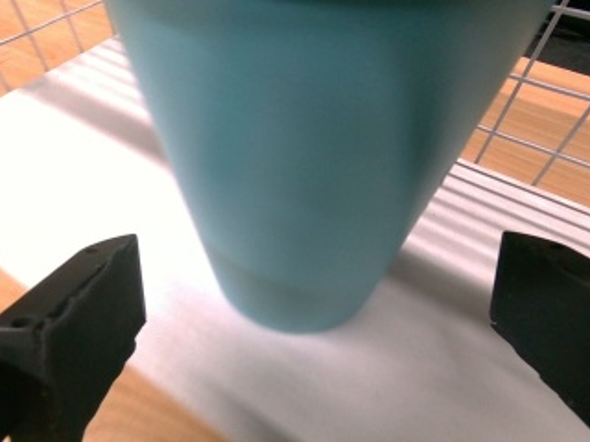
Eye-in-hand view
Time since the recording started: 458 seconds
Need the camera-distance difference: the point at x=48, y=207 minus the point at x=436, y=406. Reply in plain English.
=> Taking the point at x=436, y=406 as the reference, the point at x=48, y=207 is farther away by 41 millimetres.
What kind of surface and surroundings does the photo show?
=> A white surface with wire mesh along its edges, with light wood-toned surfaces beyond it.
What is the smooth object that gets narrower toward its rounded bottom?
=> A teal cup
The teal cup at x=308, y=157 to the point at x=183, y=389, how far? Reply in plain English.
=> Between the teal cup at x=308, y=157 and the point at x=183, y=389, the distance is 96 millimetres.
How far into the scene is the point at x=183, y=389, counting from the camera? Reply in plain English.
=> Relative to the camera, the point at x=183, y=389 sits at a depth of 126 millimetres.
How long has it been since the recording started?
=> 458 seconds
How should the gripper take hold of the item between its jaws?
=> Gently, by its sides, keeping it level
